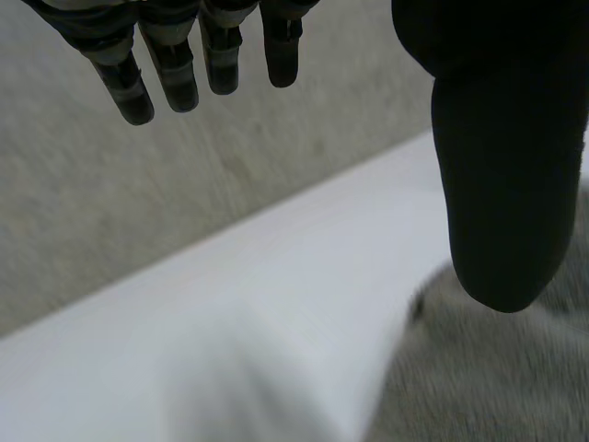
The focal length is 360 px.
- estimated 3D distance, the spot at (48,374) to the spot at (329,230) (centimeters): 40.9
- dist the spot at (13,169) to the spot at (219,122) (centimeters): 31.2
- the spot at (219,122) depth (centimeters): 63.2
